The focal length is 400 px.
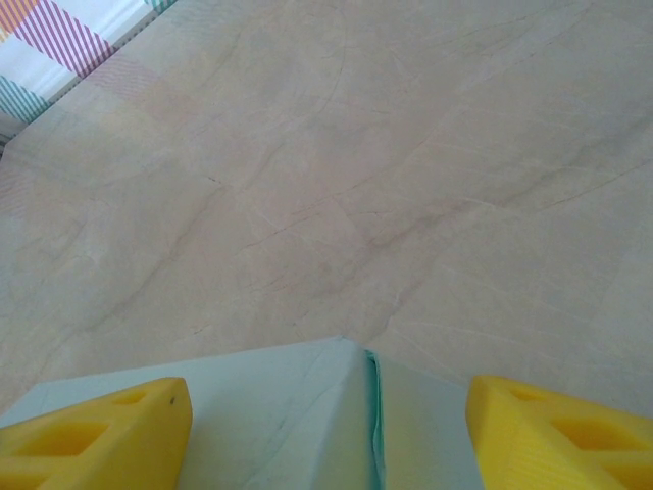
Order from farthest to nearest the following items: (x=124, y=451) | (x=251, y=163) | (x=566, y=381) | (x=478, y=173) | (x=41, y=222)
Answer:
(x=41, y=222) > (x=251, y=163) > (x=478, y=173) > (x=566, y=381) > (x=124, y=451)

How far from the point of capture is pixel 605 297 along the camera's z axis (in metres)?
0.148

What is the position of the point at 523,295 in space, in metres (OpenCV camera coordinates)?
(0.083, 0.020, 0.163)

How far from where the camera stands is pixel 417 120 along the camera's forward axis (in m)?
0.217

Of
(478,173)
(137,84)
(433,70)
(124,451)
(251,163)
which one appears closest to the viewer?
(124,451)

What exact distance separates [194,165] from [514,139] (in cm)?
23.9

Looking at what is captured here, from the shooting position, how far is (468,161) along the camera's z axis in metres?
0.194

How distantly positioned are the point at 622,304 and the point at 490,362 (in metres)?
0.052

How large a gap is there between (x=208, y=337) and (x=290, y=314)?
2.63 inches

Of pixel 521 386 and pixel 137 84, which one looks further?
pixel 137 84

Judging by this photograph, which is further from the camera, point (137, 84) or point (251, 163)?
point (137, 84)

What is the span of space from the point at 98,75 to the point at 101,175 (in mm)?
181

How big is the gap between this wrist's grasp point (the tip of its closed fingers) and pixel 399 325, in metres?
0.103

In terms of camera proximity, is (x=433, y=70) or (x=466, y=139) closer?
(x=466, y=139)

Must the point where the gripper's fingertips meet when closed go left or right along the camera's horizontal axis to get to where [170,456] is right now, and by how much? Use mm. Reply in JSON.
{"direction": "left", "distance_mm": 34}

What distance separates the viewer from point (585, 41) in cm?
17.9

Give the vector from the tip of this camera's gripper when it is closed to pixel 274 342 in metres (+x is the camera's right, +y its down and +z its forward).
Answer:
(-0.028, 0.020, 0.135)

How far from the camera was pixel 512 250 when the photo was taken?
0.171 metres

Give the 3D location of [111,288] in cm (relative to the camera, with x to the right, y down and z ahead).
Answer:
(-18.1, 3.6, 34.4)

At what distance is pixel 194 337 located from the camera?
0.267 meters

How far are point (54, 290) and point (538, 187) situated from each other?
0.437m

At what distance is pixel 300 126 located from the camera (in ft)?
0.879

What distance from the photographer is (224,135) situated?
31.4 centimetres

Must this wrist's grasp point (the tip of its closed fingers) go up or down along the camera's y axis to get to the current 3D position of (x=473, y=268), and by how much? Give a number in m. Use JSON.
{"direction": "up", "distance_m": 0.025}

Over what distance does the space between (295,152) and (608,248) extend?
18.1 centimetres

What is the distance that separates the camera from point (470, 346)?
16.9 centimetres

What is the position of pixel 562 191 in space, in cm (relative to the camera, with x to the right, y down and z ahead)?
(10.1, -2.3, 16.6)
